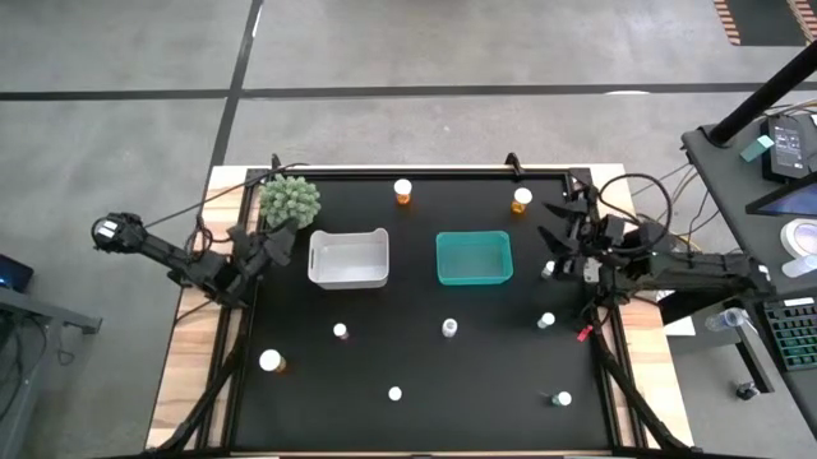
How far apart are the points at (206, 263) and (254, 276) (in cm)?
10.7
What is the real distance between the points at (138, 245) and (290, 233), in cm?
30.1
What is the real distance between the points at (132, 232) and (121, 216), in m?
0.083
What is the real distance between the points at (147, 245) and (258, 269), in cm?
22.9
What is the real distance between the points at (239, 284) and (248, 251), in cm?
6.9
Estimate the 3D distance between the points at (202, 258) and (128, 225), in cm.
20.5
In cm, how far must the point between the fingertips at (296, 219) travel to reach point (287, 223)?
2.5
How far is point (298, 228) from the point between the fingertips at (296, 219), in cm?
3.0
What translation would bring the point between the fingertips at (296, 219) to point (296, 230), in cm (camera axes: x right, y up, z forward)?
0.6, -2.2, -2.3
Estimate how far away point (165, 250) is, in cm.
83.3
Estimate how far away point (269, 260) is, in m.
0.848
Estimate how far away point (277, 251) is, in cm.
78.5
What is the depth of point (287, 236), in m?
0.856
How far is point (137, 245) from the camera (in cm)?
82.0
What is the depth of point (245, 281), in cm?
82.6
